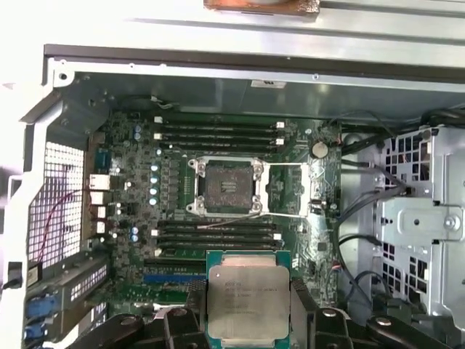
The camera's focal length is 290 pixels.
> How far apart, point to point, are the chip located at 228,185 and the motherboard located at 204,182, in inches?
1.2
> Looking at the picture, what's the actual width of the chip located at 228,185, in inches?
2.3
